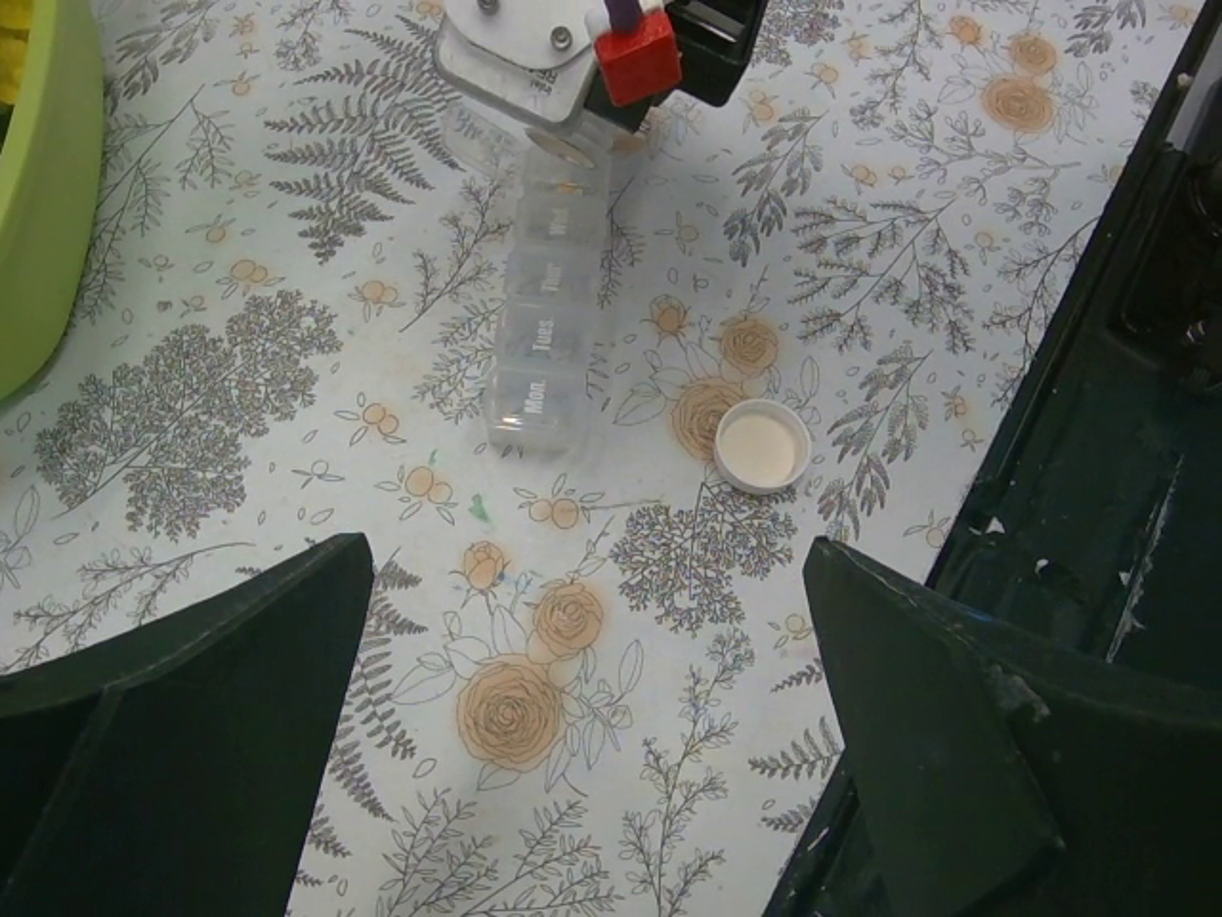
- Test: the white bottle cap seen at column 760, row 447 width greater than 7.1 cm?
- no
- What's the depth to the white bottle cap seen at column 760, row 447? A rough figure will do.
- 32 cm.
